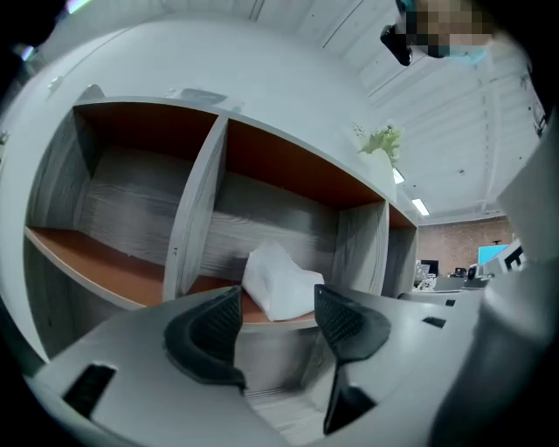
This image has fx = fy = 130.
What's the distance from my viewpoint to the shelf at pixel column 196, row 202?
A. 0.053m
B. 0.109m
B
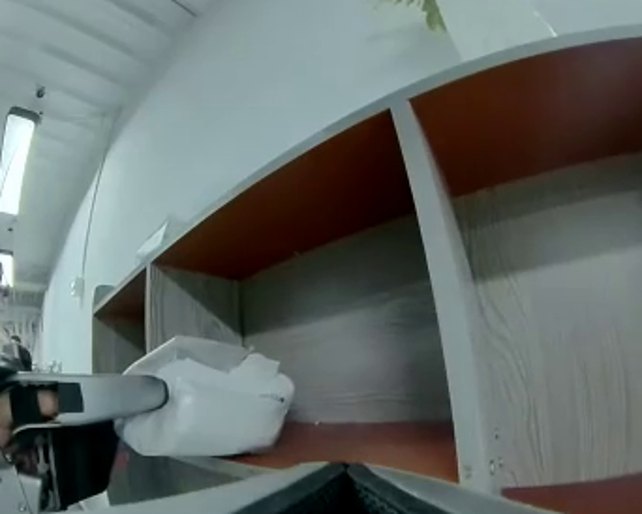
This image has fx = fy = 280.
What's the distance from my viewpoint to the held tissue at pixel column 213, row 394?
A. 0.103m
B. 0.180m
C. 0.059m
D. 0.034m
B
